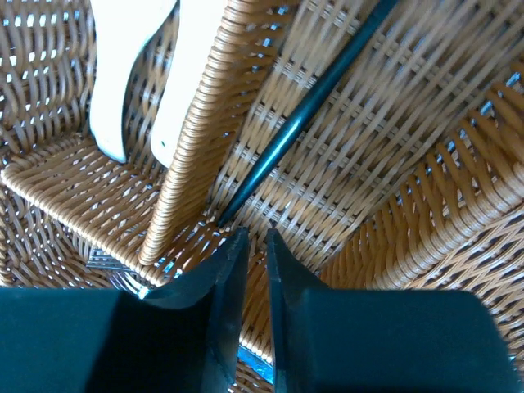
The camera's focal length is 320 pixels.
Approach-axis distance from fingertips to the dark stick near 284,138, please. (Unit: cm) 3.3 centimetres
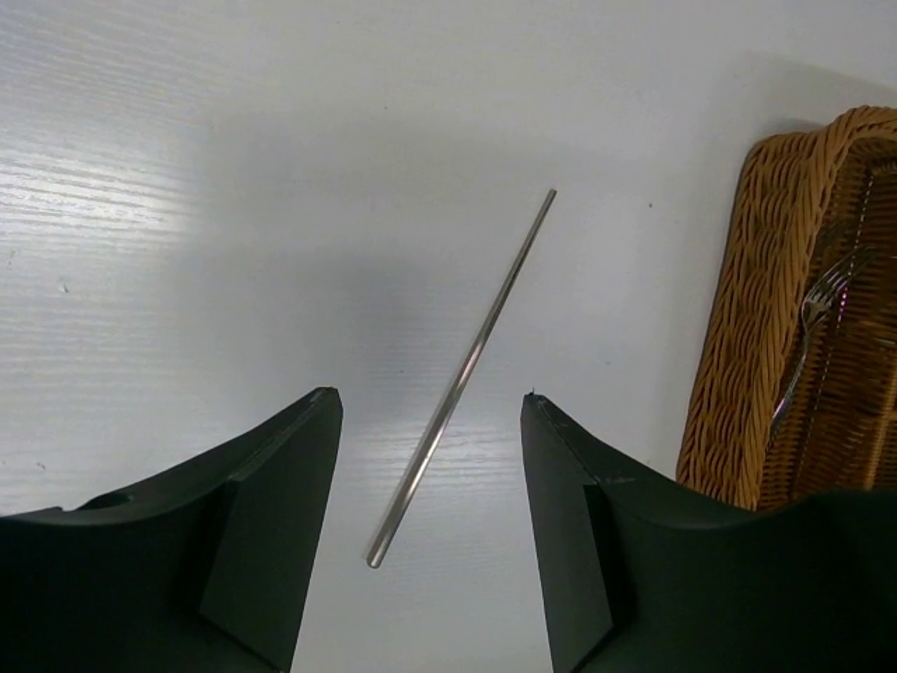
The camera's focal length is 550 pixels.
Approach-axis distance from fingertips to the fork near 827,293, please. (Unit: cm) 19.5 centimetres
